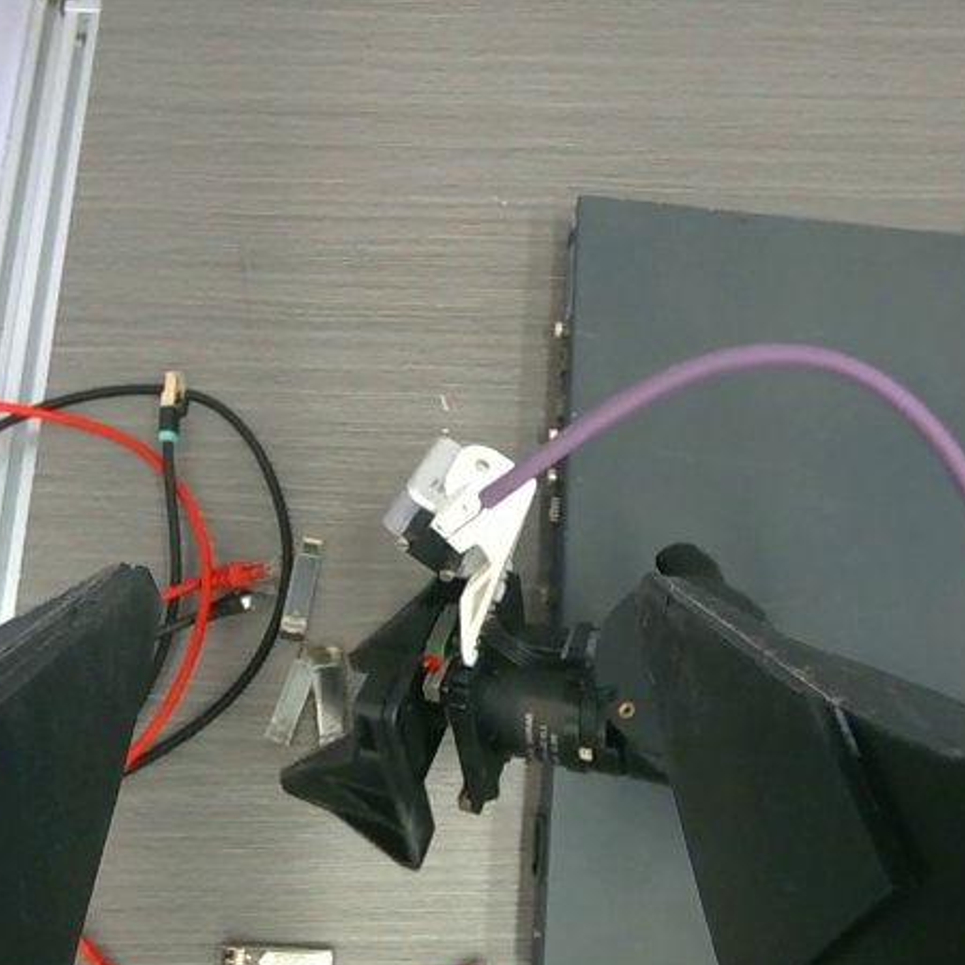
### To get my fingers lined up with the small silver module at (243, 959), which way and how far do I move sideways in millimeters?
For the small silver module at (243, 959): 84 mm to the left.

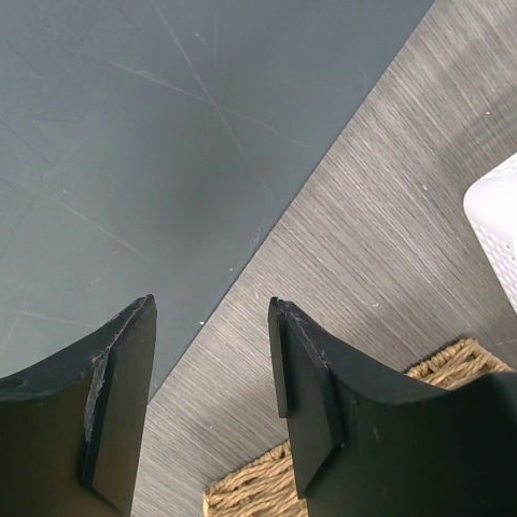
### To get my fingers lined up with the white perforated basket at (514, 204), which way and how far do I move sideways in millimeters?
For the white perforated basket at (514, 204): 144 mm to the right.

